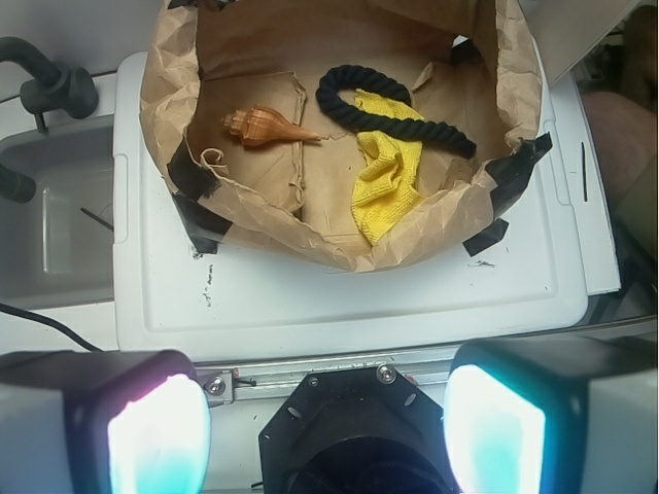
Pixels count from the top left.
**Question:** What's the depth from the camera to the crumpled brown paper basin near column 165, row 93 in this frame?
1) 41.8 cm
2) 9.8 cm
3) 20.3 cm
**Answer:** 3) 20.3 cm

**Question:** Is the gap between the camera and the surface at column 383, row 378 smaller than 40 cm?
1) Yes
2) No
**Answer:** 1) Yes

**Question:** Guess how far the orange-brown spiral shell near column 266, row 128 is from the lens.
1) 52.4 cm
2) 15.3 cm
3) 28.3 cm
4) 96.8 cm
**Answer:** 3) 28.3 cm

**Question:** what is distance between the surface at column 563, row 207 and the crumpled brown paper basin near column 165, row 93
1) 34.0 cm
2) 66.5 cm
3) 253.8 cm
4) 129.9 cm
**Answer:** 1) 34.0 cm

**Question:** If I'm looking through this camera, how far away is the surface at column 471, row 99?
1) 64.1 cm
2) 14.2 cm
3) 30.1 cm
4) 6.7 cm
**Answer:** 3) 30.1 cm

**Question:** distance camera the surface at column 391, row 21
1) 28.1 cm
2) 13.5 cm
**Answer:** 1) 28.1 cm

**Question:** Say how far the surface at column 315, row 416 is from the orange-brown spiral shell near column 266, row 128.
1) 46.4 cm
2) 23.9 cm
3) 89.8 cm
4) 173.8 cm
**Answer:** 2) 23.9 cm

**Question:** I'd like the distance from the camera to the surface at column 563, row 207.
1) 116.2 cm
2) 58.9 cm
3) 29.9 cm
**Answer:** 3) 29.9 cm

